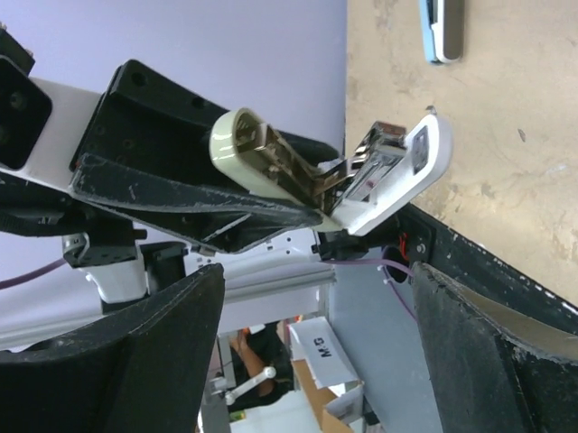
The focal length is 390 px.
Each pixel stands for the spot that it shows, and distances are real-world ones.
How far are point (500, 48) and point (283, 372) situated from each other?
1703 millimetres

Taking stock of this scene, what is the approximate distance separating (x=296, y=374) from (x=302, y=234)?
0.587 meters

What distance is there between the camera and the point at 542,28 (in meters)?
0.336

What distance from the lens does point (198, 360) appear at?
0.120 metres

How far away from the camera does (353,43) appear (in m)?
0.699

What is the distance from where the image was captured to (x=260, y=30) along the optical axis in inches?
28.88

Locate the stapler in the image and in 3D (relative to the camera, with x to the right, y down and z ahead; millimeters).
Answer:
(325,176), at (20, -21, 207)

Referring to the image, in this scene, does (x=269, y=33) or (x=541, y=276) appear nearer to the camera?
(x=541, y=276)

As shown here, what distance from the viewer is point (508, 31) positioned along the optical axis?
0.373 meters

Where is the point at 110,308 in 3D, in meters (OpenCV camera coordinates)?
(-0.232, 0.121, 0.526)

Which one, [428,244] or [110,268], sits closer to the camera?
[110,268]

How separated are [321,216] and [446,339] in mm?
116

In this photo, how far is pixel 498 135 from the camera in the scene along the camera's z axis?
15.89 inches

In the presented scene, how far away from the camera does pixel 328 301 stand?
3.369 ft

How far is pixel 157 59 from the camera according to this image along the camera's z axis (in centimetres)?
71.1

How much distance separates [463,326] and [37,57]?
0.782 metres

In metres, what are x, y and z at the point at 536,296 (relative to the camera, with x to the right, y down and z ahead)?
(0.256, 0.082, 0.382)

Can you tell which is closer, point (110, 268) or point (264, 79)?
point (110, 268)
